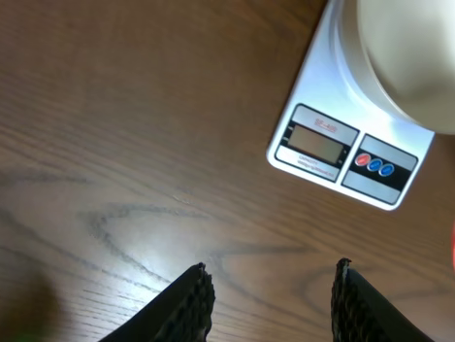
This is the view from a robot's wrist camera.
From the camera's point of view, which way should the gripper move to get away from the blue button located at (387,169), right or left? left
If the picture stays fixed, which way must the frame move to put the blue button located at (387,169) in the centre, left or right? right
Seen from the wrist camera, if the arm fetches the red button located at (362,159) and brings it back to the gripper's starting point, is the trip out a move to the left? no
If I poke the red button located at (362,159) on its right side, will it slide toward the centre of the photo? yes
